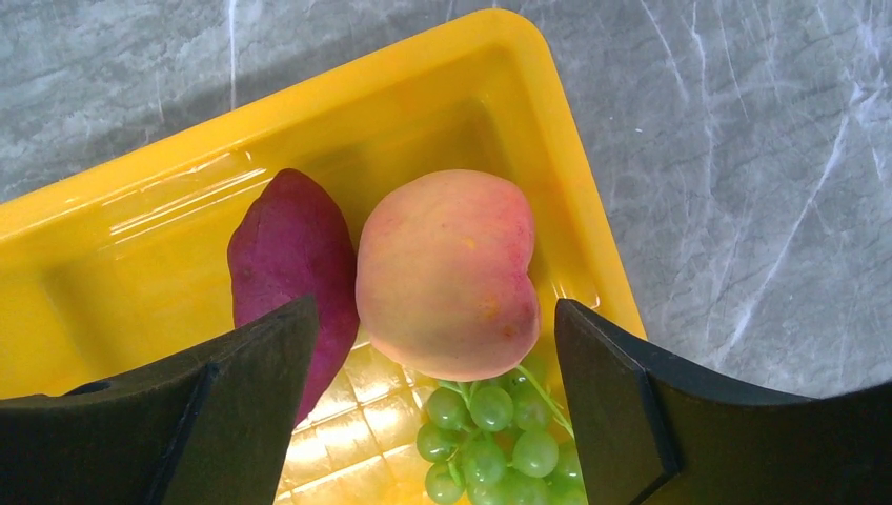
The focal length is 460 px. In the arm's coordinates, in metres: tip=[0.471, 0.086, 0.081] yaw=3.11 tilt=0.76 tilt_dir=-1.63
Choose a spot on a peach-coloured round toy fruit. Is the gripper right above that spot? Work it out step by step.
Peach-coloured round toy fruit: at (447, 304)
Going straight down, the gripper lands at: (436, 307)
Error right in the picture ≈ 0.003 m
Error up in the picture ≈ 0.002 m
Picture right, in the arm's axes = (cos(yaw), sin(yaw)) = (cos(3.11), sin(3.11)) = (-1.000, 0.032)
Picture up, in the arm's axes = (-sin(yaw), cos(yaw)) = (-0.032, -1.000)
Move = error right * picture right + error up * picture up = 0.003 * (-1.000, 0.032) + 0.002 * (-0.032, -1.000) = (-0.003, -0.002) m
New position = tip + move = (0.471, 0.086) + (-0.003, -0.002) = (0.468, 0.084) m
Length of the move = sqrt((-0.003)^2 + (-0.002)^2) = 0.004 m
Lined up (within 0.02 m)? 0.004 < 0.02, so yes
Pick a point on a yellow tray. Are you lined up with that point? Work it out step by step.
Yellow tray: at (478, 63)
Going straight down, the gripper lands at: (436, 307)
Error right in the picture ≈ 0.014 m
Error up in the picture ≈ 0.082 m
Picture right, in the arm's axes = (cos(yaw), sin(yaw)) = (cos(3.11), sin(3.11)) = (-1.000, 0.032)
Picture up, in the arm's axes = (-sin(yaw), cos(yaw)) = (-0.032, -1.000)
Move = error right * picture right + error up * picture up = 0.014 * (-1.000, 0.032) + 0.082 * (-0.032, -1.000) = (-0.017, -0.082) m
New position = tip + move = (0.471, 0.086) + (-0.017, -0.082) = (0.454, 0.004) m
Length of the move = sqrt((-0.017)^2 + (-0.082)^2) = 0.084 m
Lined up (within 0.02 m)? 0.084 >= 0.02, so no
